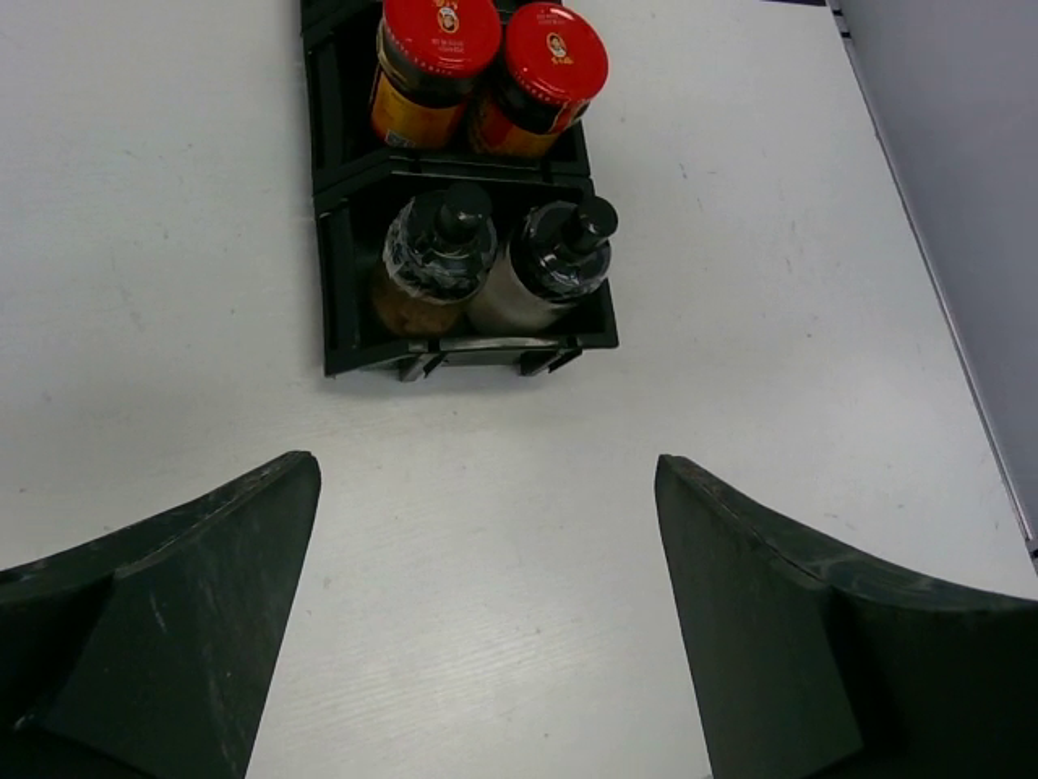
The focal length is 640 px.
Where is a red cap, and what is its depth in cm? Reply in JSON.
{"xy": [448, 36], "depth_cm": 34.6}
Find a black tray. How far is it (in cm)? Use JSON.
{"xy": [354, 211], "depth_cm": 41.2}
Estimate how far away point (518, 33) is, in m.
0.36
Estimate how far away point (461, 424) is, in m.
0.45
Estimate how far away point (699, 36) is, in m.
0.62
